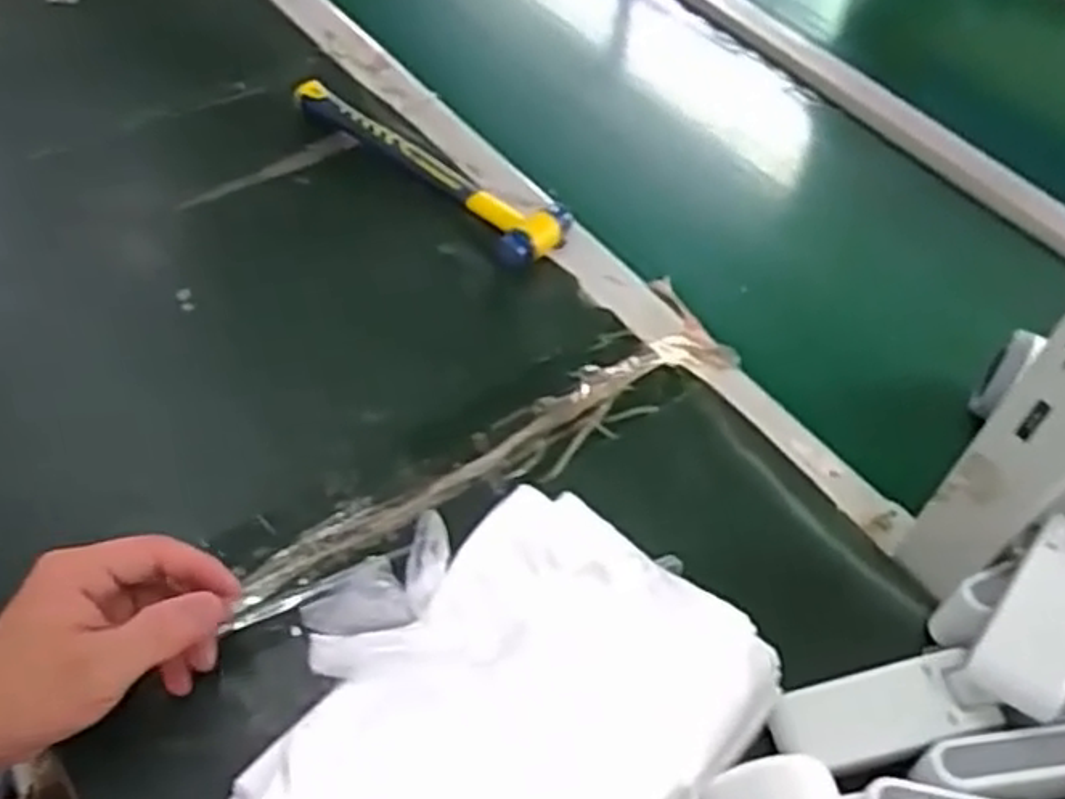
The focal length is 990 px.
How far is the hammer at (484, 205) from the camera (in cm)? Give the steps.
Opposite edges: (293, 96), (564, 240)
Physical span across the view ≈ 22.3 cm
Apparent span = √((564 − 293)² + (240 − 96)²) = 307 px
Distance = focal length × physical span / apparent span = 990 × 22.3 / 307 = 71.9 cm
